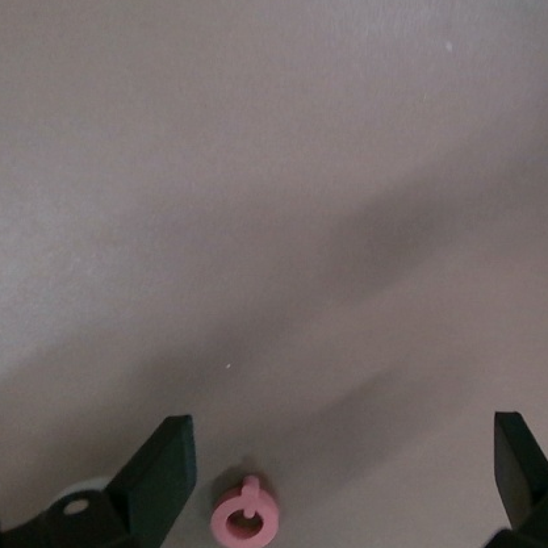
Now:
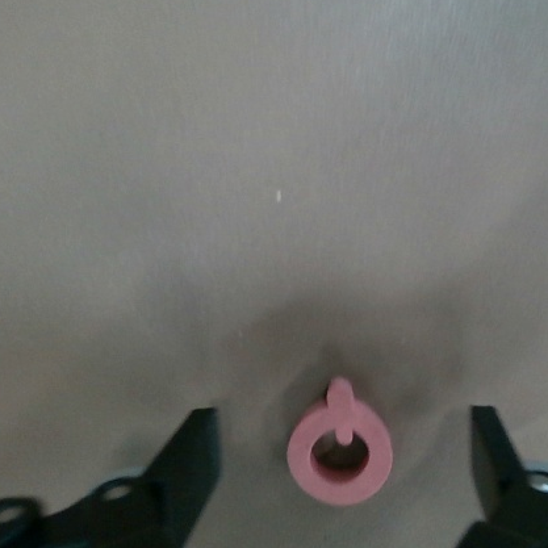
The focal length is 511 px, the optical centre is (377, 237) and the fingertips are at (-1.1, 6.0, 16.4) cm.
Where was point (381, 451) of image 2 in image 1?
[271, 525]
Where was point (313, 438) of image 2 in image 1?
[228, 512]
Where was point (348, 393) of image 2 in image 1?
[256, 487]
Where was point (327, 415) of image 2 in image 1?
[240, 500]
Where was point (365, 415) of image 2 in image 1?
[265, 502]
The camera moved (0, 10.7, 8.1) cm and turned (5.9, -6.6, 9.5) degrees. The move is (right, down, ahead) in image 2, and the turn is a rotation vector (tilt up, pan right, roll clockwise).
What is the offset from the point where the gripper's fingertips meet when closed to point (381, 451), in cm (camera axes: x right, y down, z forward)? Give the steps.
Match in image 1: (271, 525)
Lens distortion: small
Without the rotation = (271, 525) rotated by (-5.9, 6.6, -9.5) degrees = (382, 604)
Shift in y = 604 − 451 = 153 px
Pixels from centre = 604 − 237 = 367 px
Depth = (focal length × move down − pixels from centre × move ahead) ÷ shift = (511 × 10.7 − 367 × 8.1) ÷ 153 = (5467.7 − 2972.7) ÷ 153 = 2495 ÷ 153 = 16.3 cm
Right of the camera = (x − centre x) × depth ÷ focal length = (381 − 377) × 16.3 ÷ 511 = 0.1 cm
Down from the camera = (y − centre y) × depth ÷ focal length = (451 − 237) × 16.3 ÷ 511 = 6.8 cm
From the fingertips = (right, down, depth) − fingertips = (0.1, 6.8, 16.3) − (-1.1, 6.0, 16.4) = (1.2, 0.8, -0.1) cm
Would the fingertips close on that exact spot? yes
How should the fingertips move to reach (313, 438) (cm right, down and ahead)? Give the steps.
Match in image 1: (228, 512)
Lens distortion: small
Without the rotation = (228, 512) rotated by (-5.9, 6.6, -9.5) degrees = (336, 594)
Shift in y = 594 − 438 = 156 px
Pixels from centre = 594 − 237 = 357 px
Depth = (focal length × move down − pixels from centre × move ahead) ÷ shift = (511 × 10.7 − 357 × 8.1) ÷ 156 = (5467.7 − 2891.7) ÷ 156 = 2576 ÷ 156 = 16.5 cm
Right of the camera = (x − centre x) × depth ÷ focal length = (313 − 377) × 16.5 ÷ 511 = -2.1 cm
Down from the camera = (y − centre y) × depth ÷ focal length = (438 − 237) × 16.5 ÷ 511 = 6.5 cm
From the fingertips = (right, down, depth) − fingertips = (-2.1, 6.5, 16.5) − (-1.1, 6.0, 16.4) = (-1.0, 0.5, 0.1) cm
Would the fingertips close on that exact spot? yes
